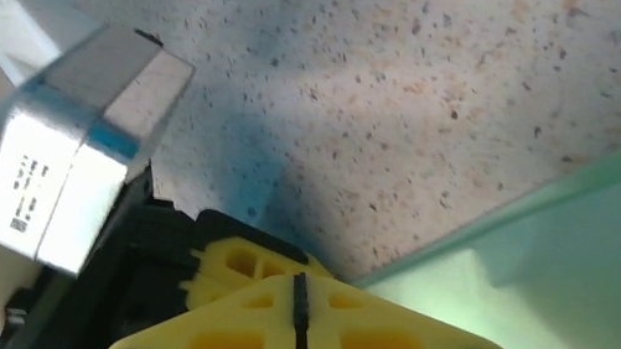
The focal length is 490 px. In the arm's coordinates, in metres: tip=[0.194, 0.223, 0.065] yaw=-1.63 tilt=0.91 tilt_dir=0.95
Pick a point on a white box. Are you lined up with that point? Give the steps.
White box: at (58, 168)
Where the gripper would land, going straight down: (459, 244)
Error right in the image ≈ -0.025 m
Error up in the image ≈ 0.027 m
Image right, in the arm's axes = (cos(yaw), sin(yaw)) = (cos(-1.63), sin(-1.63)) = (-0.059, -0.998)
Image up, in the arm's axes = (-sin(yaw), cos(yaw)) = (0.998, -0.059)
Move = error right × image right + error up × image up = -0.025 × (-0.059, -0.998) + 0.027 × (0.998, -0.059) = (0.028, 0.023) m
Goal = tip + move = (0.194, 0.223) + (0.028, 0.023) = (0.222, 0.246) m
Length of the move = √(0.028² + 0.023²) = 0.036 m
Lined up (within 0.02 m)? 0.036 ≥ 0.02, so no
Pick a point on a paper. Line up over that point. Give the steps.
Paper: at (590, 291)
Where the gripper would land, going straight down: (459, 244)
Error right in the image ≈ 0.032 m
Error up in the image ≈ -0.005 m
Image right, in the arm's axes = (cos(yaw), sin(yaw)) = (cos(-1.63), sin(-1.63)) = (-0.059, -0.998)
Image up, in the arm's axes = (-sin(yaw), cos(yaw)) = (0.998, -0.059)
Move = error right × image right + error up × image up = 0.032 × (-0.059, -0.998) + (-0.005) × (0.998, -0.059) = (-0.007, -0.032) m
Goal = tip + move = (0.194, 0.223) + (-0.007, -0.032) = (0.187, 0.191) m
Length of the move = √((-0.007)² + (-0.032)²) = 0.033 m
Lined up to begin with (within 0.02 m)? 0.033 ≥ 0.02, so no
